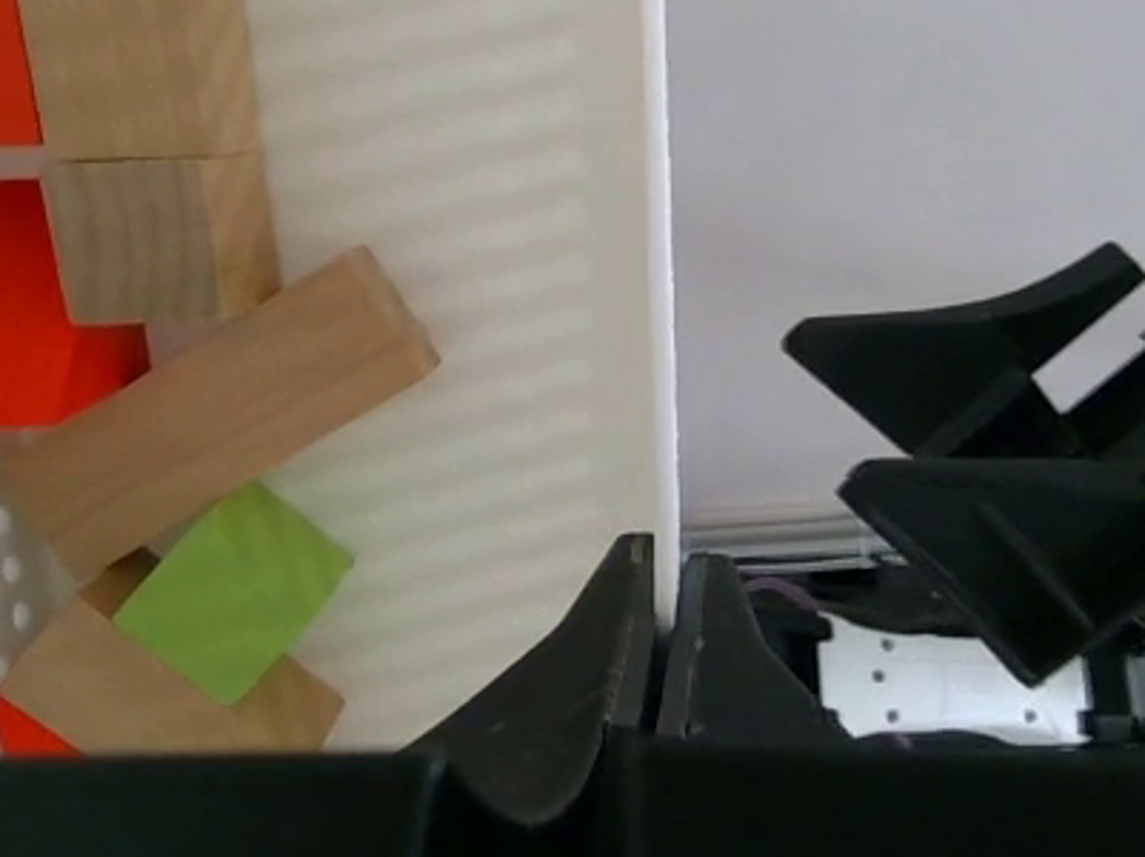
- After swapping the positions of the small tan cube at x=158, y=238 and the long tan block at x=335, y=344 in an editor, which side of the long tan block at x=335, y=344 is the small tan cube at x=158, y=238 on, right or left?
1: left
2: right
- 2
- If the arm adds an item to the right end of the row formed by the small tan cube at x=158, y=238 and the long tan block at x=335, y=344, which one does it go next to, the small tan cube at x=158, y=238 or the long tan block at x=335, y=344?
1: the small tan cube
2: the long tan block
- 2
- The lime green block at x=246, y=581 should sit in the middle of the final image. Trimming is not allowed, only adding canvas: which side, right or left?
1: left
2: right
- 1
